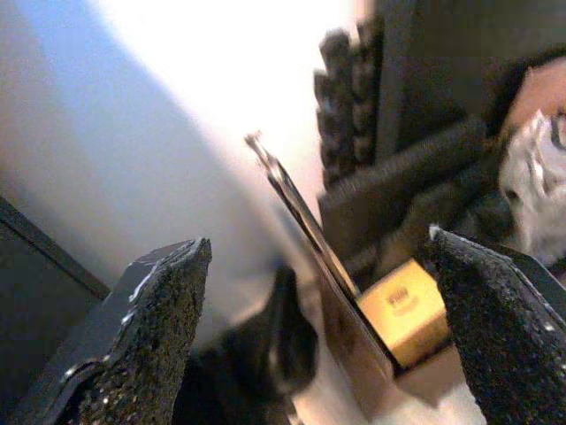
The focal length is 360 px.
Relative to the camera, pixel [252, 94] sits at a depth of 16.7 in.
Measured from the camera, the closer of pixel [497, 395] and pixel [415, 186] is pixel [497, 395].
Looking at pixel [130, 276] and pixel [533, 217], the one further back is pixel [533, 217].
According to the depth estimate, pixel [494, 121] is 18.4 in from the camera.
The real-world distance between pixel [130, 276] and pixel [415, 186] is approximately 16.0 in.
